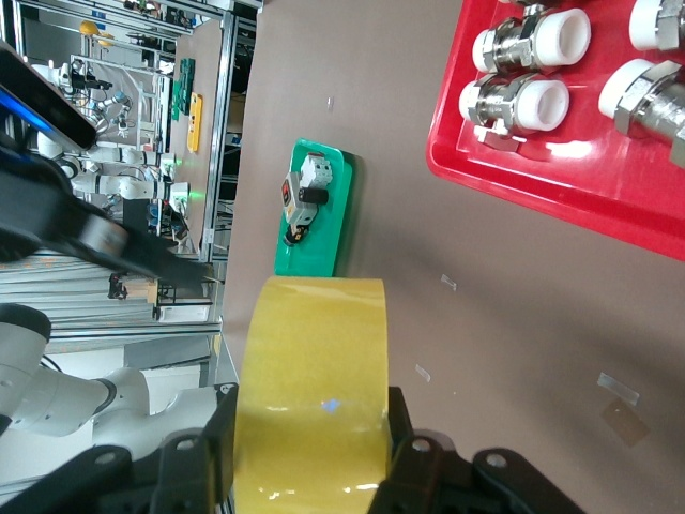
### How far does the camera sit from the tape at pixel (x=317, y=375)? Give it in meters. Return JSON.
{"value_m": 0.143}

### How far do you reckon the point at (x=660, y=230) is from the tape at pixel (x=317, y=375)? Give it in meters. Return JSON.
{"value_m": 0.273}

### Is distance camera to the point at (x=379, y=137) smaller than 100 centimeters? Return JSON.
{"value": true}

